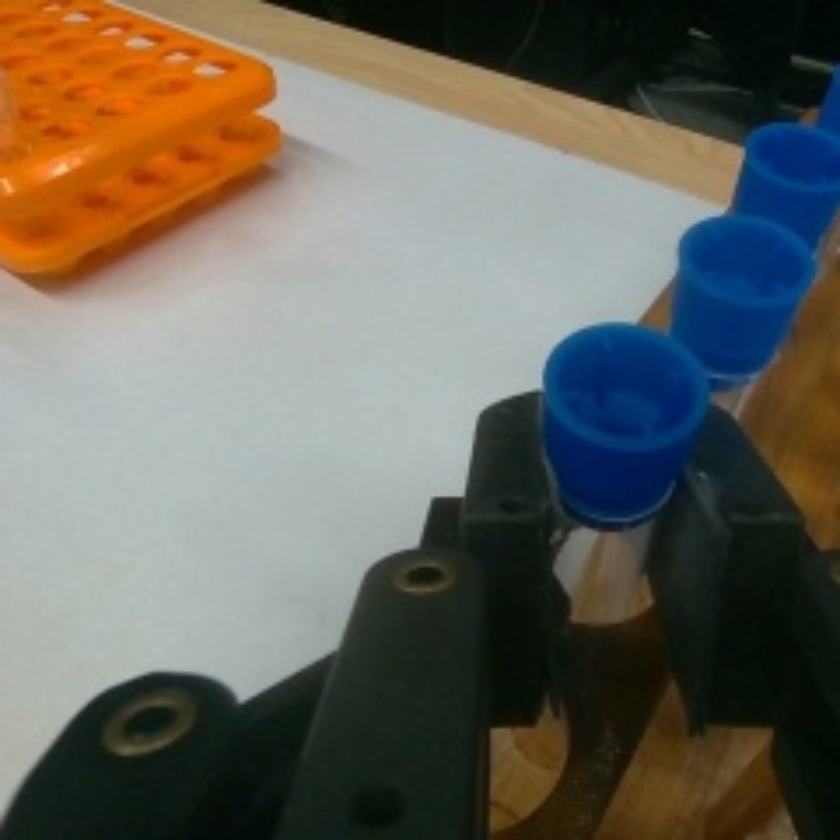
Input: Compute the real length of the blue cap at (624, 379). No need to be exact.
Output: 1 inch
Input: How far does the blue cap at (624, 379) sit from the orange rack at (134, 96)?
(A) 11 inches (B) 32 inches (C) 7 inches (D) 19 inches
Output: A
